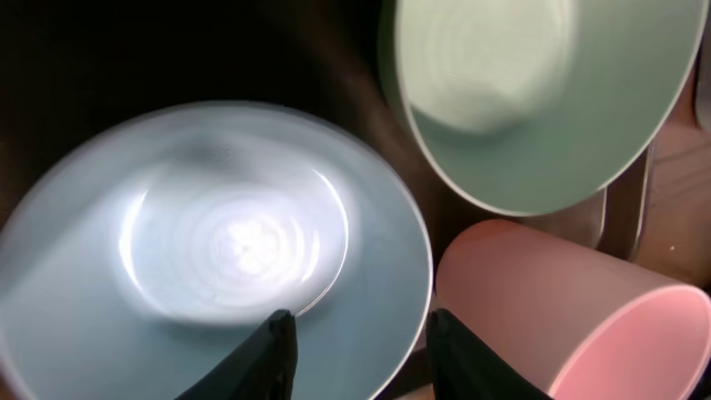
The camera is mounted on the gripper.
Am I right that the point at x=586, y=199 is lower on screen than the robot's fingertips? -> no
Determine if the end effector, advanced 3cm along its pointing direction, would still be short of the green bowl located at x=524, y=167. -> yes
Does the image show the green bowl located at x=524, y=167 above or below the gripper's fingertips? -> above
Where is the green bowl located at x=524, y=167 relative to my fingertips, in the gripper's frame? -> right by 6.8cm / up by 2.0cm / forward by 6.6cm
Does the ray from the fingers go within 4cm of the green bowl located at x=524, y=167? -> no
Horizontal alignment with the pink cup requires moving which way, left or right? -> right
